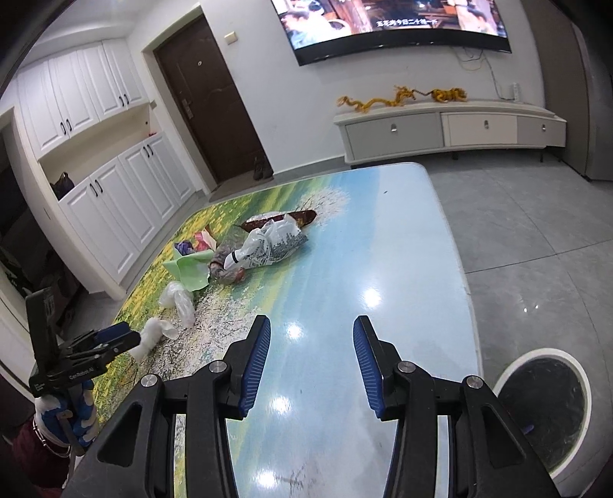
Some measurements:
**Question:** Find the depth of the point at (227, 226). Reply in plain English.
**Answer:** Looks like 44.2 cm.

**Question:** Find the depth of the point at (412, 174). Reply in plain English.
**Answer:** Looks like 36.0 cm.

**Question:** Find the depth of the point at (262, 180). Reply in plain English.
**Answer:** Looks like 205.1 cm.

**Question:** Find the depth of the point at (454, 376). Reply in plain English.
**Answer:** Looks like 13.8 cm.

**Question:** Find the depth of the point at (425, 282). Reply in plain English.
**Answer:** Looks like 20.8 cm.

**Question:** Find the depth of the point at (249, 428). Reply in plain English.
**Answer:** Looks like 15.7 cm.

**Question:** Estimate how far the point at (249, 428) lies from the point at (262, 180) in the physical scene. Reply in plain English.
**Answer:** About 212.3 cm.

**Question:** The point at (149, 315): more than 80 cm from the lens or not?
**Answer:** nope

